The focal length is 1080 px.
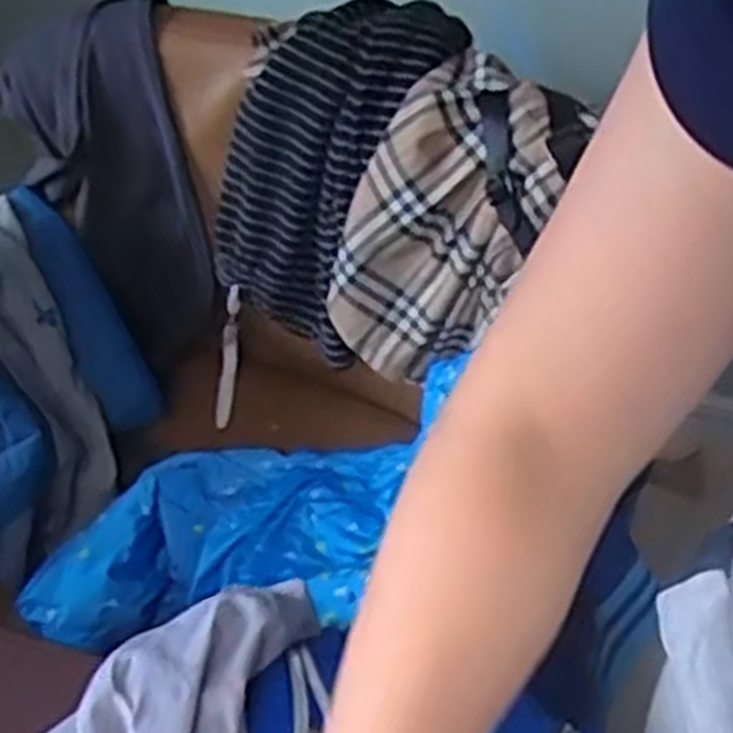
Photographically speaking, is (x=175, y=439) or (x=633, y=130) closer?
(x=633, y=130)

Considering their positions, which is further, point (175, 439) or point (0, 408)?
point (175, 439)

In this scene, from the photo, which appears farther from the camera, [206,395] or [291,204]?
[206,395]

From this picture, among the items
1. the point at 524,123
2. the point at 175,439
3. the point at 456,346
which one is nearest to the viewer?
the point at 524,123

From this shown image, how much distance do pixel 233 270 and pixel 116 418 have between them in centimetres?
19.0

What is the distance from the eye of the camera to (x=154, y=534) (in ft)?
3.081

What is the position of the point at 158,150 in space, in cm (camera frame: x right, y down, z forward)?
(-19.8, -20.5, 104.2)

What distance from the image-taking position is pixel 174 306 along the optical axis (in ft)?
3.628

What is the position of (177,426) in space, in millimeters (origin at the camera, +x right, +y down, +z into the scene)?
(-194, 62, 1112)

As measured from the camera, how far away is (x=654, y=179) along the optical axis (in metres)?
0.323

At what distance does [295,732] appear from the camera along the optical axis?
54.4 centimetres

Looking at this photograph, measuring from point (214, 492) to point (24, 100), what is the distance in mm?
394

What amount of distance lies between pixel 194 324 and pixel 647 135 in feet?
2.737

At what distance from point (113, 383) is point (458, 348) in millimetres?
345

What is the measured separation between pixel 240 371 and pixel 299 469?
0.468 ft

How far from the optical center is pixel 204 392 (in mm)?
1125

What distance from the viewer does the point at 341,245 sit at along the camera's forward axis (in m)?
0.958

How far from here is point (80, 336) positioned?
1.059 metres

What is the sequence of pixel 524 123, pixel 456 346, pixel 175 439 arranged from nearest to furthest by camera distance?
pixel 524 123 → pixel 456 346 → pixel 175 439

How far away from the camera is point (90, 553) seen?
3.042ft

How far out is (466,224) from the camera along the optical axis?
0.925 metres

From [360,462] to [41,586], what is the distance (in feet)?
1.031

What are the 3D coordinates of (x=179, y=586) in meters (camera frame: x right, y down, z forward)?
(-0.164, 0.193, 0.944)
